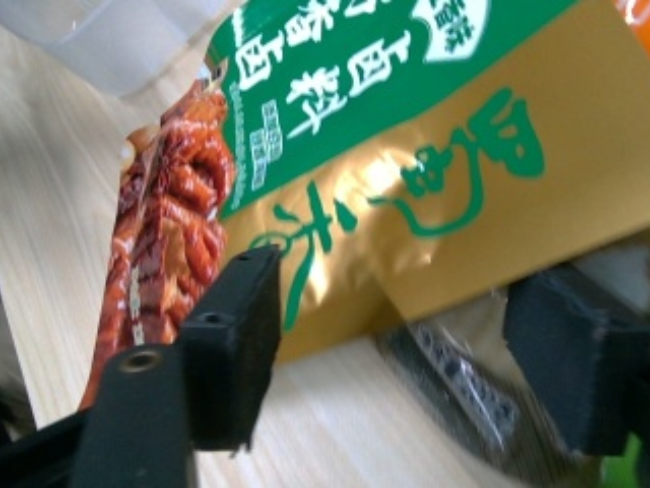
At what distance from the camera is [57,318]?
231 millimetres

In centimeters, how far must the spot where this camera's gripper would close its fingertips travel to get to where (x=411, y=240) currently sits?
1.0

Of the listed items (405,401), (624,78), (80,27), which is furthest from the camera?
(80,27)

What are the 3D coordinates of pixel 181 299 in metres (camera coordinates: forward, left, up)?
(0.171, 0.054, -0.021)

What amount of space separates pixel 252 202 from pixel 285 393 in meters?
0.07

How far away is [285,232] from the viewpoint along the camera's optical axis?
14.5 centimetres

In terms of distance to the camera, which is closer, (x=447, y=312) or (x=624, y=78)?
(x=624, y=78)

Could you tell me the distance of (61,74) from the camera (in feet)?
1.11

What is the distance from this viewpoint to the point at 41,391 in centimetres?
21.5

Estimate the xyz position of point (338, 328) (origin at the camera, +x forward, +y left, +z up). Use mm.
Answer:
(128, -4, -24)

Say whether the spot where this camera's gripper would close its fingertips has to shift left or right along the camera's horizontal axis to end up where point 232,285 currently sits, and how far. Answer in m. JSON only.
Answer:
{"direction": "left", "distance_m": 0.033}

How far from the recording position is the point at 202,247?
0.17m

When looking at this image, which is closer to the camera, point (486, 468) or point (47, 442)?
point (47, 442)

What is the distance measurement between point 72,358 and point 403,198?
183mm

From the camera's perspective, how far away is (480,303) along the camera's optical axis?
116 millimetres

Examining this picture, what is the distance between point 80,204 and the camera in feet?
0.87

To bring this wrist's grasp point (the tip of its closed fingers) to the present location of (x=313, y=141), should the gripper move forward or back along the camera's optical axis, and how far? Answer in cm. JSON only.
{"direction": "forward", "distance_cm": 3.8}

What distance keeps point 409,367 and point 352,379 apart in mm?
31

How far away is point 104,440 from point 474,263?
7.9cm

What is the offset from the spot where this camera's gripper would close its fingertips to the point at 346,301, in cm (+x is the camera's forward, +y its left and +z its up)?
(1.3, 0.9, -1.0)

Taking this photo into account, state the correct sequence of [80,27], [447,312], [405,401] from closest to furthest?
1. [447,312]
2. [405,401]
3. [80,27]

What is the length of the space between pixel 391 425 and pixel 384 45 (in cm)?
12.4

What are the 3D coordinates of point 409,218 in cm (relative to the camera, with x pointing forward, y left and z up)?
(11.6, -2.3, 0.7)

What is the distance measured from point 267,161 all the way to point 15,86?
1.023ft

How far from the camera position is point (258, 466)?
0.16m

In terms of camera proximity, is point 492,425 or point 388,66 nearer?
point 492,425

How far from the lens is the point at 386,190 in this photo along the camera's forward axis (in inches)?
4.88
